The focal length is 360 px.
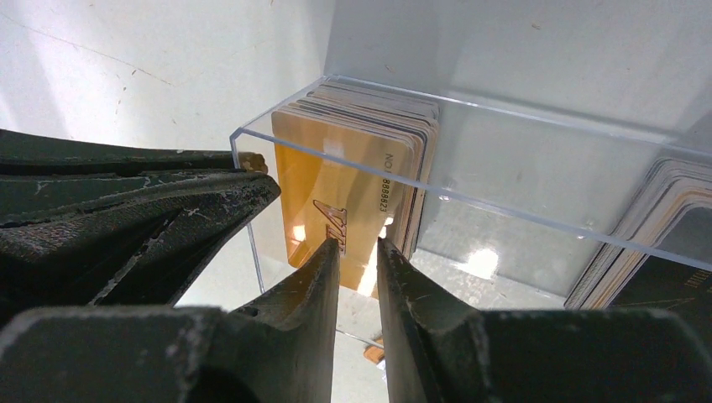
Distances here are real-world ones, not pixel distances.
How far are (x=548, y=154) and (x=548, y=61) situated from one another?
36 mm

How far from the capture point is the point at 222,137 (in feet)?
0.701

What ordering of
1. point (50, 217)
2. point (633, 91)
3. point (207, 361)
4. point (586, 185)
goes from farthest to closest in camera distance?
point (586, 185) > point (633, 91) > point (50, 217) > point (207, 361)

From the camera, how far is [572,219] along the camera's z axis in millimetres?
154

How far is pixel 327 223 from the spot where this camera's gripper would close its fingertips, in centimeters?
1.6

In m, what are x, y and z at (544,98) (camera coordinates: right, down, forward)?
(0.068, -0.038, 0.131)

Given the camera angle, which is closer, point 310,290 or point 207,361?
point 207,361

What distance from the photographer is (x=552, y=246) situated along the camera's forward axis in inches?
6.51

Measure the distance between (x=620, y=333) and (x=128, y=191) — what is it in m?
0.113

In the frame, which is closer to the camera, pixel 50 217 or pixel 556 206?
pixel 50 217

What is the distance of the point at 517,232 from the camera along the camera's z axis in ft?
0.554

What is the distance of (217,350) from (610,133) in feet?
0.482

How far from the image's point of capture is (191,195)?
0.372 feet

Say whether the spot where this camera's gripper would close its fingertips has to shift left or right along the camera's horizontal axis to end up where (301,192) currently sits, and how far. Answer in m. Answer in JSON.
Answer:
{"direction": "left", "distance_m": 0.023}

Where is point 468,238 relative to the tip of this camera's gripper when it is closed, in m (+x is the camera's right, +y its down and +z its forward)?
(0.056, 0.001, 0.033)

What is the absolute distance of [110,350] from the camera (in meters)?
0.033

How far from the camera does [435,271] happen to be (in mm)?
206

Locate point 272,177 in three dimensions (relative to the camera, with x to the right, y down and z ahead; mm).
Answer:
(-32, -10, 134)

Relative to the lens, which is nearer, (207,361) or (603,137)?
(207,361)

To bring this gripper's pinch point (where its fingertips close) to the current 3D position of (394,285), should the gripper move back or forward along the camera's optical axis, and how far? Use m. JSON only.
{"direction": "back", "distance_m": 0.055}

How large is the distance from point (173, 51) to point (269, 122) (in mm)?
100

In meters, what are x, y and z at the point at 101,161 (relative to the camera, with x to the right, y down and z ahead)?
(-0.075, -0.012, 0.105)

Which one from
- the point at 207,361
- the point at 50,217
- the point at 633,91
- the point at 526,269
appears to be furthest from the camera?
the point at 526,269

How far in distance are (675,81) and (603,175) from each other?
3.8 cm

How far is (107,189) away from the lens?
0.099 meters

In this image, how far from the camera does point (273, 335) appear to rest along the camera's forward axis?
0.044 meters

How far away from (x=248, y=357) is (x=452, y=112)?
0.436ft
